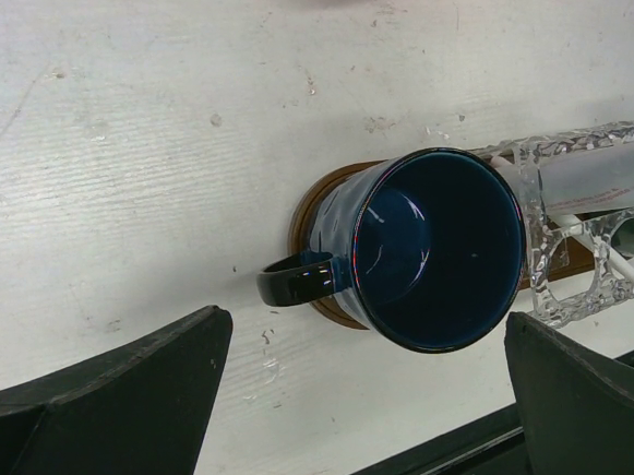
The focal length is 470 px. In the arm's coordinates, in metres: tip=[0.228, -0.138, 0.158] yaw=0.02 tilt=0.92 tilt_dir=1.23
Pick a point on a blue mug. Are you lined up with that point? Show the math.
Blue mug: at (414, 254)
Going straight down, the gripper lands at: (320, 302)
Error right in the picture ≈ 0.079 m
Error up in the picture ≈ 0.017 m
Picture right, in the arm's axes = (cos(yaw), sin(yaw)) = (cos(0.02), sin(0.02)) = (1.000, 0.020)
Picture up, in the arm's axes = (-sin(yaw), cos(yaw)) = (-0.020, 1.000)
Move = error right × picture right + error up × picture up = 0.079 × (1.000, 0.020) + 0.017 × (-0.020, 1.000) = (0.079, 0.019) m
Goal = tip + move = (0.228, -0.138) + (0.079, 0.019) = (0.307, -0.119) m
Distance to move = √(0.079² + 0.019²) = 0.081 m
Lined up (within 0.02 m)? 0.081 ≥ 0.02, so no
